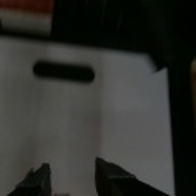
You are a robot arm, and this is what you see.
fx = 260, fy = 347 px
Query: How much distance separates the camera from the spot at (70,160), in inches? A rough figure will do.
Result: Approximately 12 inches.
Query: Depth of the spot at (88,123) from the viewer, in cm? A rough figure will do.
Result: 32 centimeters or so.
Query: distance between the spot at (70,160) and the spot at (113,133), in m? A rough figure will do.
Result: 0.06 meters or so.
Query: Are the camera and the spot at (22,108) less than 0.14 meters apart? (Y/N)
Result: N.
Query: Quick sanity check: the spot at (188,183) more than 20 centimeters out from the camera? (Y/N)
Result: Y.
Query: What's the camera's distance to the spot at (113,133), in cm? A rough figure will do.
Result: It's 32 centimeters away.
